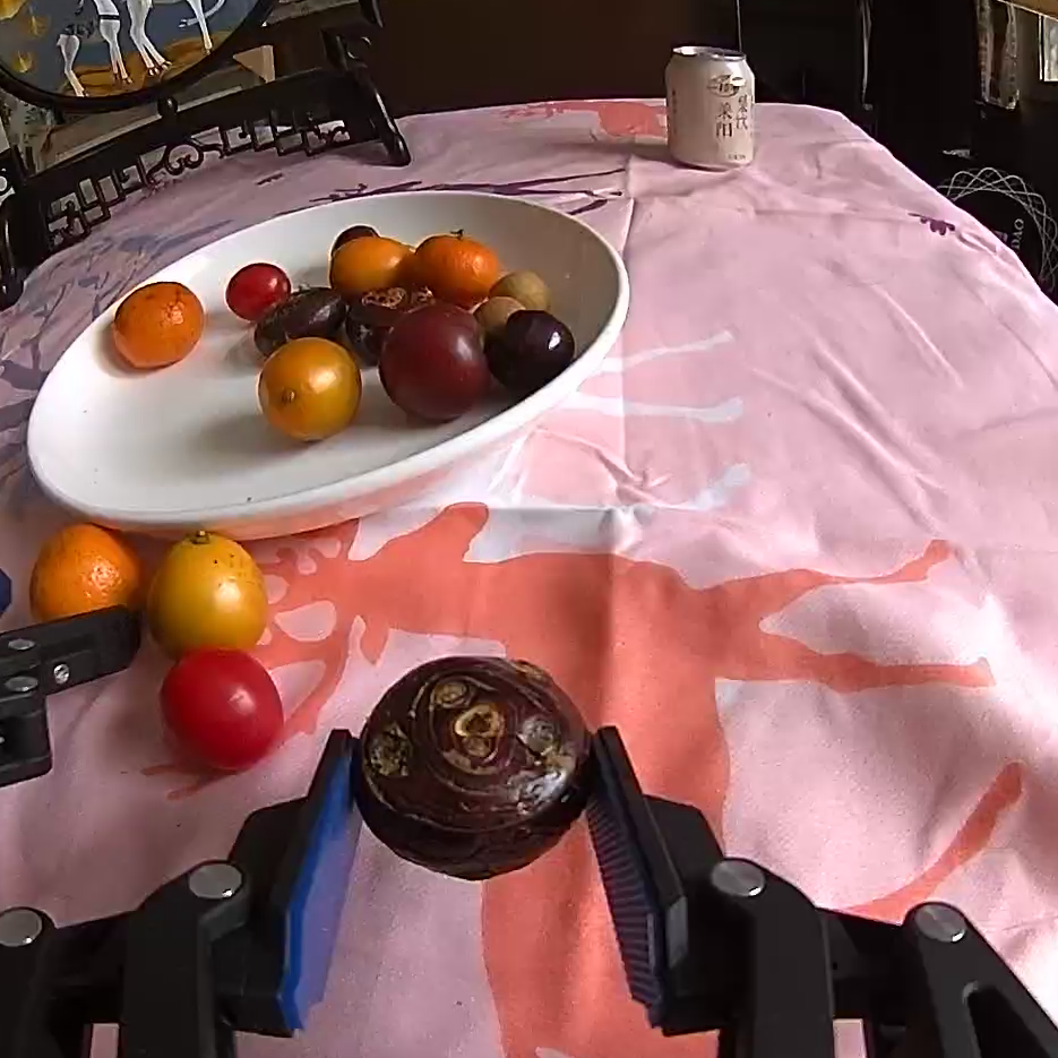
To get the dark brown fruit at pixel 473,755 sharp after focusing on the red tomato at pixel 221,704, would the focus have to move farther out?
=> No
The arm sets a ruler down so it separates the red tomato at pixel 221,704 from the dark brown fruit at pixel 473,755. Which side of the ruler is the dark brown fruit at pixel 473,755 on in the image, right or left?
=> Right
If you cropped inward from the right edge of this photo, which would be cut off first, the dark brown fruit at pixel 473,755 or the red tomato at pixel 221,704?
=> The dark brown fruit
Would the part of the white plate at pixel 178,448 survive a crop that discards the right half of the image?
=> Yes
